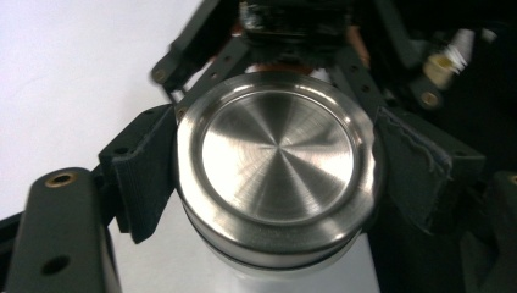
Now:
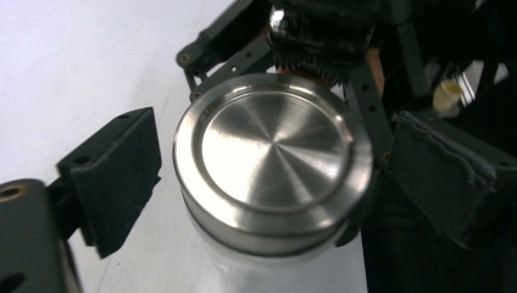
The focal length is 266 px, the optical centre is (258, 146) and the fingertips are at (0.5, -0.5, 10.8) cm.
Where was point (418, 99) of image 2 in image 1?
[410, 69]
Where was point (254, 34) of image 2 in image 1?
[227, 35]
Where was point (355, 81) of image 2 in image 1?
[342, 64]
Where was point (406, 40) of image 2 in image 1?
[387, 14]
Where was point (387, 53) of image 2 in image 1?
[367, 29]
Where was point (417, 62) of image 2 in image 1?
[402, 35]
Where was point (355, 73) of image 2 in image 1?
[341, 56]
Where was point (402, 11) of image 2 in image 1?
out of view
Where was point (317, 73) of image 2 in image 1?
[300, 63]
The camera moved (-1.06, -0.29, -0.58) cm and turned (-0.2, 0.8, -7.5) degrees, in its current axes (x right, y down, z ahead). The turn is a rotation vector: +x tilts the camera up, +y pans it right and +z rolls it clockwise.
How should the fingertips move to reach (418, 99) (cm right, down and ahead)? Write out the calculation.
Match in image 1: (410, 69)
Lens distortion: small
Without the rotation = (410, 69) rotated by (0.2, -0.8, 7.5) degrees = (414, 89)
Parallax in y = 89 - 99 = -10 px
Pixels from centre = 89 - 146 = -57 px
Depth = (focal length * move down - pixels from centre * move ahead) / parallax = (266 * (-0.29) - (-57) * (-0.58)) / (-10) = (-77.14 - 33.06) / (-10) = -110.2 / (-10) = 11.0 cm
Right of the camera = (x - centre x) * depth / focal length = (418 - 258) * 11.0 / 266 = 6.6 cm
Down from the camera = (y - centre y) * depth / focal length = (99 - 146) * 11.0 / 266 = -1.9 cm
Offset = (right, down, depth) - fingertips = (6.6, -1.9, 11.0) - (0.5, -0.5, 10.8) = (6.1, -1.4, 0.2) cm
Between the fingers? no
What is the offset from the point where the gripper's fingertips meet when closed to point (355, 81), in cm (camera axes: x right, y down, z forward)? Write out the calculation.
Match in image 1: (342, 64)
Lens distortion: small
Without the rotation = (342, 64) rotated by (0.2, -0.8, 7.5) degrees = (348, 75)
Parallax in x = 348 - 355 = -7 px, too small to triangulate
Depth by eye: about 12.6 cm
Right of the camera = (x - centre x) * depth / focal length = (355 - 258) * 12.6 / 266 = 4.6 cm
Down from the camera = (y - centre y) * depth / focal length = (81 - 146) * 12.6 / 266 = -3.1 cm
Offset = (right, down, depth) - fingertips = (4.6, -3.1, 12.6) - (0.5, -0.5, 10.8) = (4.1, -2.6, 1.8) cm
Between the fingers? no
